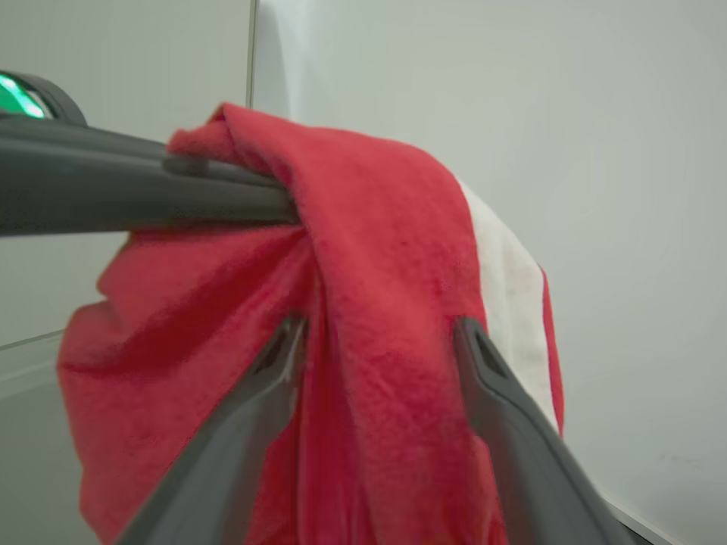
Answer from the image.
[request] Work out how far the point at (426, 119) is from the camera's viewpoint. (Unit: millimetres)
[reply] 719 millimetres.
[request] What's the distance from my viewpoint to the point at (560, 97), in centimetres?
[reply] 54.6 centimetres.
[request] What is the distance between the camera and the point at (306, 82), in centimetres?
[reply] 94.7 centimetres.
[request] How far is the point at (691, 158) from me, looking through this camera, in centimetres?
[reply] 44.4 centimetres.
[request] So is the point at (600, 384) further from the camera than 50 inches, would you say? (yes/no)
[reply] No.
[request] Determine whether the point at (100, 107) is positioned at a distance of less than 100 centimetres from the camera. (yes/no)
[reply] Yes.
